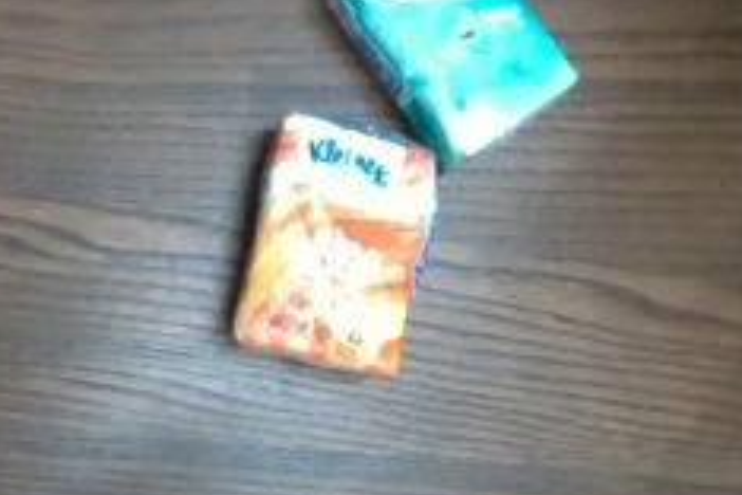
Query: Let's figure out how wide the orange packet at column 347, row 214 is. Report lengths in mm.
Result: 53mm
Query: Between the teal tissue pack at column 429, row 7 and the orange packet at column 347, row 214, what's the distance (mm)?
Result: 76mm
